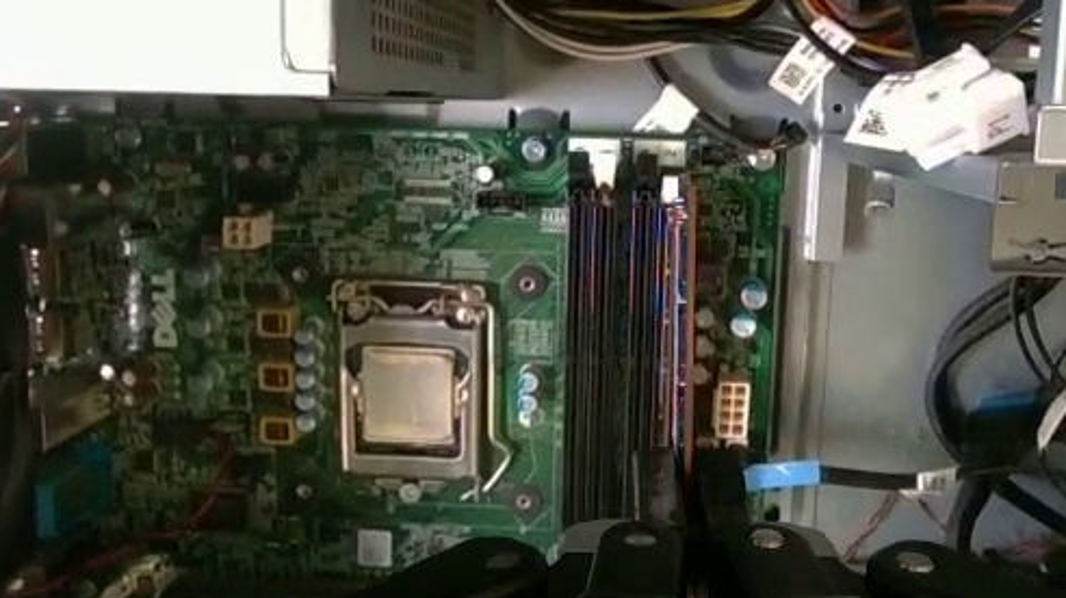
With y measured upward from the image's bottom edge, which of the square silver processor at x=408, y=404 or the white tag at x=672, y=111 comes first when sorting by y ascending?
the square silver processor
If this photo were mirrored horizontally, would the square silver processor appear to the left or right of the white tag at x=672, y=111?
right
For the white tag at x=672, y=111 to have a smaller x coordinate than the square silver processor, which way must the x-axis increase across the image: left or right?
left
